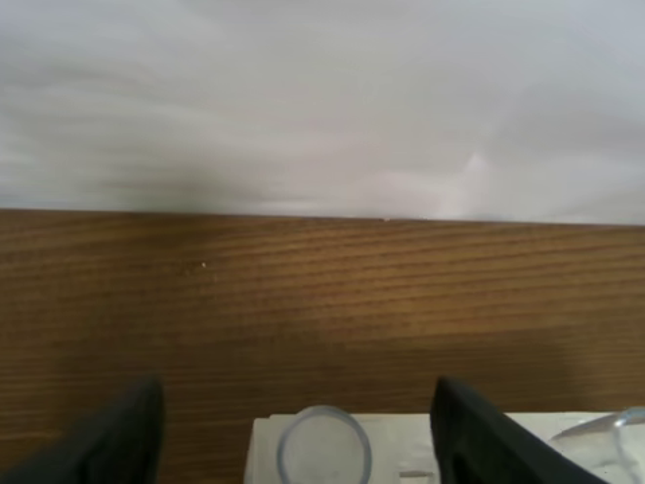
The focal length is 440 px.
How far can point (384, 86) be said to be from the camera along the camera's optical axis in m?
0.205

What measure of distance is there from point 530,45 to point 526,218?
0.447 ft

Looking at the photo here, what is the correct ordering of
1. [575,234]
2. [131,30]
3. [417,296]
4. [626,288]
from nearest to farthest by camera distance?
[131,30] → [417,296] → [626,288] → [575,234]

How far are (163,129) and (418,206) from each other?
159 mm

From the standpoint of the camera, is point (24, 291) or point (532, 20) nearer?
point (532, 20)

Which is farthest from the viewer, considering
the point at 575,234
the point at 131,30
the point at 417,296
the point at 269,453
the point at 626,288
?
the point at 575,234

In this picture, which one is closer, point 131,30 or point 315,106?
point 131,30

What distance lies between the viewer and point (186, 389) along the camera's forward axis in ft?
0.659

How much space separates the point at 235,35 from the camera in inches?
6.91

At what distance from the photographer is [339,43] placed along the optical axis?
0.185 m

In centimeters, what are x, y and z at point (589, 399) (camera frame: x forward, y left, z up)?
(23.6, -14.0, -8.3)

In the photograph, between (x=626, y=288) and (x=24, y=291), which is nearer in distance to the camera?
(x=24, y=291)

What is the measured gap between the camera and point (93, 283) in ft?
0.734

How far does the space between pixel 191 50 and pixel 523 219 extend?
0.238 metres

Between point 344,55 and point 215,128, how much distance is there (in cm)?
7.1

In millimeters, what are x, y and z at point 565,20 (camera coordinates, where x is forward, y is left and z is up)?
(189, -102, 93)

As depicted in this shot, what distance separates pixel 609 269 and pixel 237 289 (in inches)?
9.51

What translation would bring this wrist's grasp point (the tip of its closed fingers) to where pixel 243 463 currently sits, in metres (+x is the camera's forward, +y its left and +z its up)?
(0.091, 0.028, -0.060)

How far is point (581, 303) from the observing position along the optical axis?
27.4 centimetres

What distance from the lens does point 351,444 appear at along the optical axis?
11.1cm

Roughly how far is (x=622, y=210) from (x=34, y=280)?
0.368 metres

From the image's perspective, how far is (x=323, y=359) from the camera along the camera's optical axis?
22.1cm

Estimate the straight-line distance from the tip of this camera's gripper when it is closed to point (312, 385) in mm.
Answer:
121

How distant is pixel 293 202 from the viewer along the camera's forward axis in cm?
26.5

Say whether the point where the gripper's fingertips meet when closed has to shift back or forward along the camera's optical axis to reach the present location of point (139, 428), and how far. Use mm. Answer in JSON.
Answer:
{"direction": "back", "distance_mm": 20}

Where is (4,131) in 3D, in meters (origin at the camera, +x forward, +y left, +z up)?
(0.201, 0.155, 0.054)

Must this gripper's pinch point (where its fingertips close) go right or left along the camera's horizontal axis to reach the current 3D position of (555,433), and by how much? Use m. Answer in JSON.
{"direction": "right", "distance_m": 0.072}
